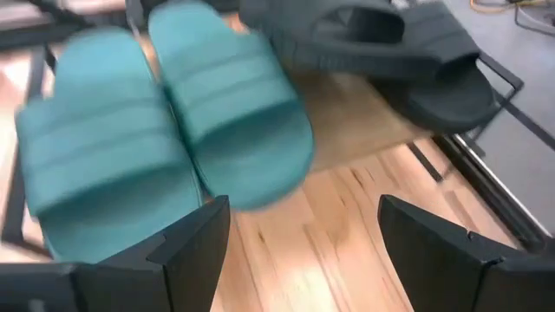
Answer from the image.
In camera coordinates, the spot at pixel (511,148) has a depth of 1.52 metres.
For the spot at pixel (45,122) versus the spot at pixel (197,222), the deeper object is the spot at pixel (45,122).
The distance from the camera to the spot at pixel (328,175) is 0.39 metres.
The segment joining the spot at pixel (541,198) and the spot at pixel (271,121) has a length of 1.72 metres.
